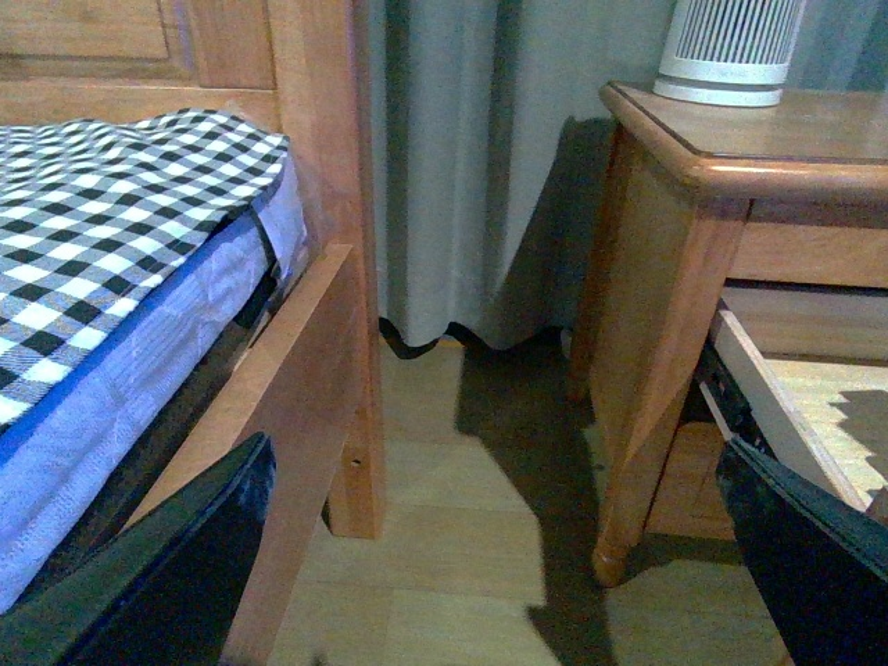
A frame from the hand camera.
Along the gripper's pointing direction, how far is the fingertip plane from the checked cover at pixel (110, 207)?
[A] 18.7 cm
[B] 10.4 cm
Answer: [A] 18.7 cm
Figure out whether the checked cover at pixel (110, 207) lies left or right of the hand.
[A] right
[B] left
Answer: [B] left
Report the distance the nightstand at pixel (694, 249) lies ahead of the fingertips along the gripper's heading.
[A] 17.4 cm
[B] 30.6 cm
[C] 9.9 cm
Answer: [B] 30.6 cm
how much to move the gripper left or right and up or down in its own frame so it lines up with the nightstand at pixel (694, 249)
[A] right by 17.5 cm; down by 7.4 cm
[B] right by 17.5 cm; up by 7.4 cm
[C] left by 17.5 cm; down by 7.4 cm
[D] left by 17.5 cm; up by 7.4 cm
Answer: [A] right by 17.5 cm; down by 7.4 cm
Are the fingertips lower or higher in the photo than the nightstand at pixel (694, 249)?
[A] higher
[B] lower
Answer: [B] lower
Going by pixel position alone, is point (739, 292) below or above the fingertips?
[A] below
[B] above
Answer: [B] above
